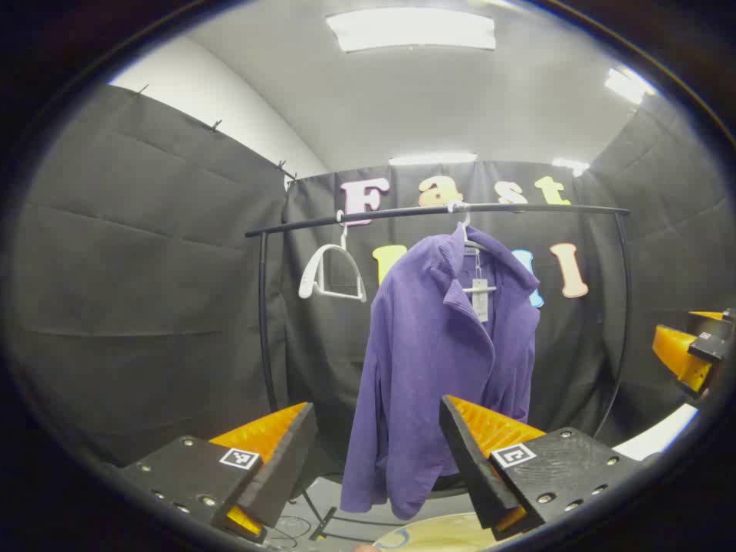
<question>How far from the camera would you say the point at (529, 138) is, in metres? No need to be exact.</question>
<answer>1.82 metres</answer>
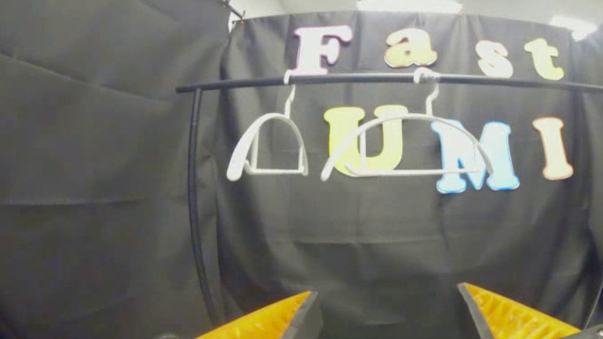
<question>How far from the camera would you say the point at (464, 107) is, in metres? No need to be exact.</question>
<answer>0.98 metres</answer>
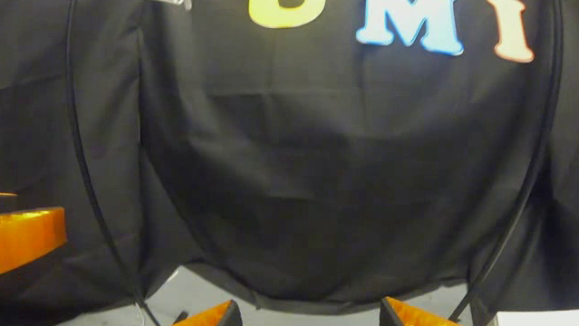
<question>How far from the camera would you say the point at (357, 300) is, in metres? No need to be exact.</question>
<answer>1.01 metres</answer>
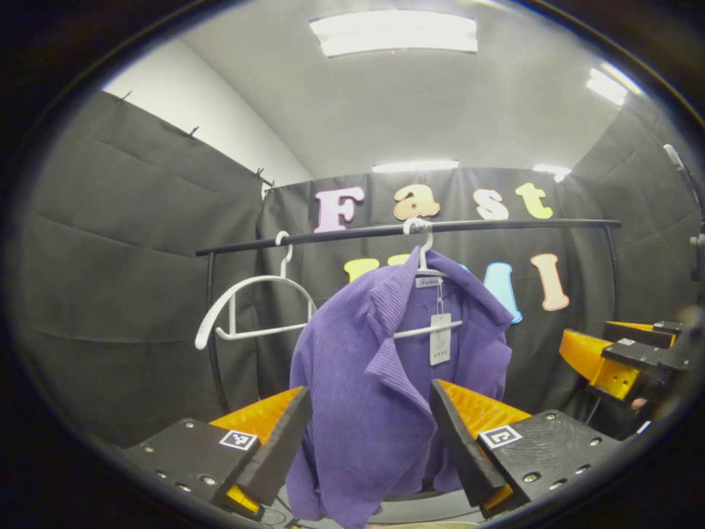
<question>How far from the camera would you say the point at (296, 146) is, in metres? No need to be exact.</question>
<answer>2.41 metres</answer>
